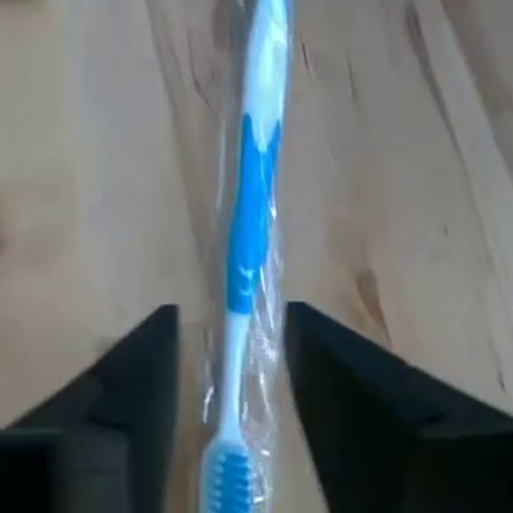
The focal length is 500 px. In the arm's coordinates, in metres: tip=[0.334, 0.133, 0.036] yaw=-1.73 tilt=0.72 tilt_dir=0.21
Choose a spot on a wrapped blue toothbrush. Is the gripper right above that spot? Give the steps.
Wrapped blue toothbrush: pixel (249, 221)
Going straight down, the gripper lands at: (268, 337)
Error right in the picture ~ -0.003 m
Error up in the picture ~ 0.034 m
Picture right, in the arm's axes = (cos(yaw), sin(yaw)) = (cos(-1.73), sin(-1.73)) = (-0.159, -0.987)
Picture up, in the arm's axes = (-sin(yaw), cos(yaw)) = (0.987, -0.159)
Move = error right * picture right + error up * picture up = -0.003 * (-0.159, -0.987) + 0.034 * (0.987, -0.159) = (0.034, -0.002) m
Target = tip + move = (0.334, 0.133) + (0.034, -0.002) = (0.368, 0.131) m
Length of the move = sqrt(0.034**2 + (-0.002)**2) = 0.034 m
Lined up (within 0.02 m)? 0.034 >= 0.02, so no
